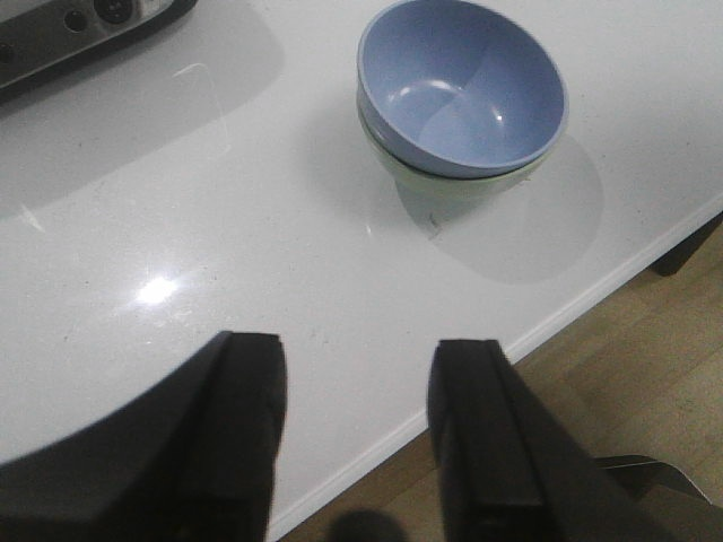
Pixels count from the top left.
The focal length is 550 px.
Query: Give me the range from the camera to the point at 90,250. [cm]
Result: 37.3 centimeters.
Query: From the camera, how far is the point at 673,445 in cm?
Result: 100.7 centimeters.
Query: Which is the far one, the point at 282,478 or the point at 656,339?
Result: The point at 656,339.
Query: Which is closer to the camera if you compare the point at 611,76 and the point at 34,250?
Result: The point at 34,250.
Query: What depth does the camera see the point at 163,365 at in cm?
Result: 33.4 centimeters.
